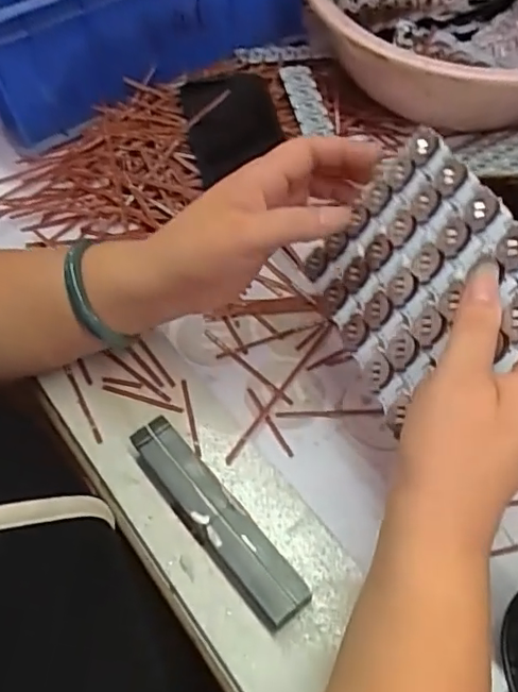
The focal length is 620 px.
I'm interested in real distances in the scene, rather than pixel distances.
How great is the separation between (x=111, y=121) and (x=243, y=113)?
5.10 inches

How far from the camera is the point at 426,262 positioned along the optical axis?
32.1cm

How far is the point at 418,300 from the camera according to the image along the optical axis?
1.041ft

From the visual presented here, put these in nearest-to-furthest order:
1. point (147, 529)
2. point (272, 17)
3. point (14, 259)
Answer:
point (147, 529), point (14, 259), point (272, 17)

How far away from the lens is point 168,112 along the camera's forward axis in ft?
1.920

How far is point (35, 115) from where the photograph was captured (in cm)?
59.8

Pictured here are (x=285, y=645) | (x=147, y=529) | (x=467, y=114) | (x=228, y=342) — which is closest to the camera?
(x=285, y=645)

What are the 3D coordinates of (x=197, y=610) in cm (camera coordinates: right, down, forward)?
(-3.4, 14.6, 33.9)

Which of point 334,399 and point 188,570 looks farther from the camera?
point 334,399

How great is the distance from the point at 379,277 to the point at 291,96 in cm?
32.6

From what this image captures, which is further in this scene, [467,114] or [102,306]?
[467,114]

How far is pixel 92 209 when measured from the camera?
536mm

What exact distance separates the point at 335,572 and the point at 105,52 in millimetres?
501

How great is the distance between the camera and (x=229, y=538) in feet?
1.113

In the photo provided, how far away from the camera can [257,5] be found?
2.121ft

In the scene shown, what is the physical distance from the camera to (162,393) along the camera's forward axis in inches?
16.62

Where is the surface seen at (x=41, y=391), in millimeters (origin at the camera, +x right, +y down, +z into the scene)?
(-149, 32, 427)

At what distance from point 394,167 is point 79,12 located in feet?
1.138

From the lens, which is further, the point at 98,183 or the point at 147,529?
the point at 98,183

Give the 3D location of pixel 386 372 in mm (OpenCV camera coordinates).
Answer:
(67, 14, 322)

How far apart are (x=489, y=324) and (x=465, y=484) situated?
7.0 cm

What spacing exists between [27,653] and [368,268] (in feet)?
0.838

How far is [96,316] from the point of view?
383 millimetres
